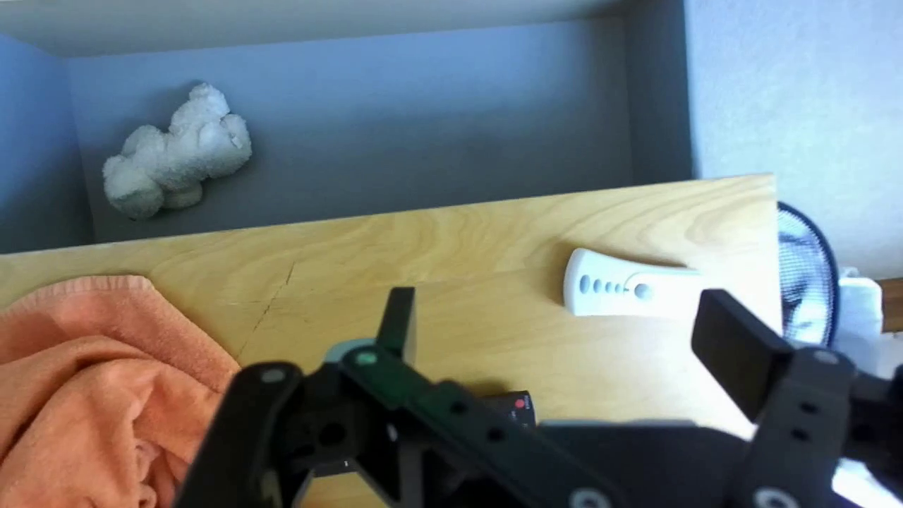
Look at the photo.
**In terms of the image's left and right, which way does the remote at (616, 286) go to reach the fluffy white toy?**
Left

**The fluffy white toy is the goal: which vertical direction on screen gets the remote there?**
Up

